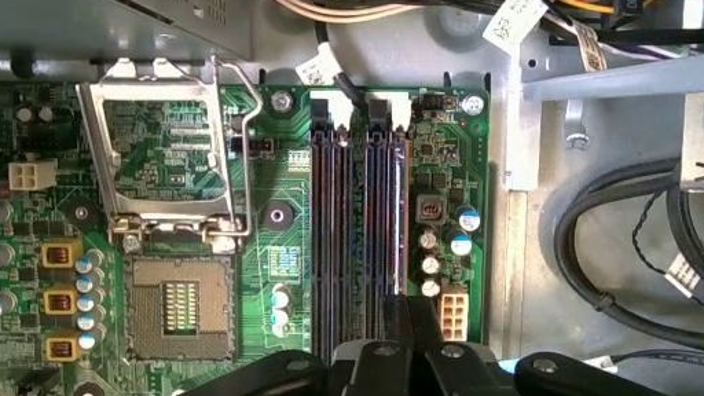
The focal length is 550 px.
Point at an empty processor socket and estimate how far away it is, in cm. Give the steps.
Position in the image: (178, 303)
Opposite edges: (131, 308), (233, 308)
Apparent span = 233 - 131 = 102 px
Physical span ≈ 3.9 cm
Depth = focal length · physical span / apparent span = 550 · 3.9 / 102 = 21.0 cm
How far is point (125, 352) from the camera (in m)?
0.21
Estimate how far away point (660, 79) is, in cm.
11.2
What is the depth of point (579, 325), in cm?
23.1
